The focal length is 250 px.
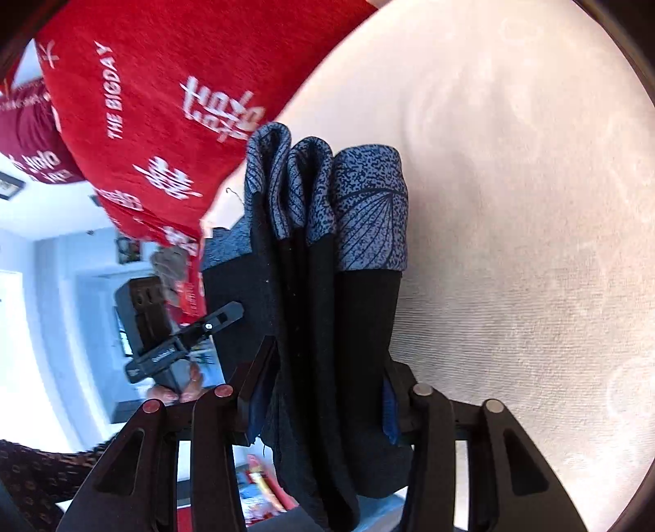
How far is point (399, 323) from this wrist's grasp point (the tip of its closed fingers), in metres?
0.05

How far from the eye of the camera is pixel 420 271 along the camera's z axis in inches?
5.16

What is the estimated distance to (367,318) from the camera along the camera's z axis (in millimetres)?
84

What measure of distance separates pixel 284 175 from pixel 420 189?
0.08 meters

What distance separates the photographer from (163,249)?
1468mm

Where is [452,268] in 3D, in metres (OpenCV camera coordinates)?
(0.065, -0.005, 0.115)

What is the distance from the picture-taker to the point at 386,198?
0.09m

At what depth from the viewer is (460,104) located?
0.325 feet

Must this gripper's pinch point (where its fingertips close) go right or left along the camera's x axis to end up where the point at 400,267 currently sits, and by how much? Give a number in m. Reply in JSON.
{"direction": "right", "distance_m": 0.027}

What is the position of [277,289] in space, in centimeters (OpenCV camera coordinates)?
(-1.6, 0.4, 8.6)

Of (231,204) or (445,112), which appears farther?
(231,204)

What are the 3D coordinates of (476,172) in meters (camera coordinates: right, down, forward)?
(0.076, -0.052, 0.099)

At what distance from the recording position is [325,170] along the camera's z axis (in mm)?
86

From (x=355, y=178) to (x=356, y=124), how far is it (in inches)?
4.86

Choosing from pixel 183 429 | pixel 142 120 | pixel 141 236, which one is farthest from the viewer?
pixel 141 236

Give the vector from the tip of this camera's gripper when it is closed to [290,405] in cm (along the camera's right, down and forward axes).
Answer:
(-1.3, 1.2, -4.3)

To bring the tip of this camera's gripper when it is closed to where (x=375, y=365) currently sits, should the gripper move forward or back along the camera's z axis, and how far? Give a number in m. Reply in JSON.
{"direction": "back", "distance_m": 0.045}

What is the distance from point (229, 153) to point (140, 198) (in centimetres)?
56.3

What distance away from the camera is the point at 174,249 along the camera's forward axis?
141.3cm

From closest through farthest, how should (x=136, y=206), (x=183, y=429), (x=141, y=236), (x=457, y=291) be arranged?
(x=183, y=429), (x=457, y=291), (x=136, y=206), (x=141, y=236)

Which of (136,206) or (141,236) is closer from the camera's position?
(136,206)

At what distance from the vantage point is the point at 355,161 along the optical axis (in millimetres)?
90

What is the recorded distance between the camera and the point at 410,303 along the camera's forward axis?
137 millimetres

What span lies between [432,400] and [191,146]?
0.53m

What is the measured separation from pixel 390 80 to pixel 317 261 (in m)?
0.16

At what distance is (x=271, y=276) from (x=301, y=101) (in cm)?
26.0

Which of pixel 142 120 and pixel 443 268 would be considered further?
pixel 142 120
